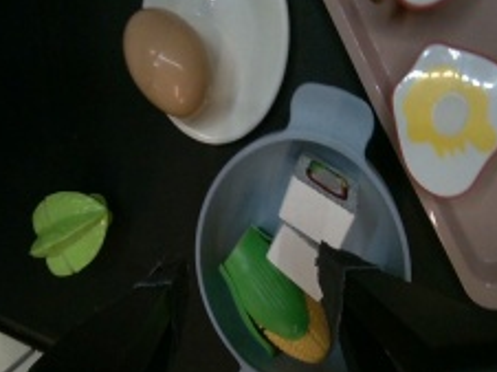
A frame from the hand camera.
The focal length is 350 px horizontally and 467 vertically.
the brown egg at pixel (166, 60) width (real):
5 cm
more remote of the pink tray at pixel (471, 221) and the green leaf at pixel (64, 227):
The green leaf
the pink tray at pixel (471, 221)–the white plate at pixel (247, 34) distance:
17 cm
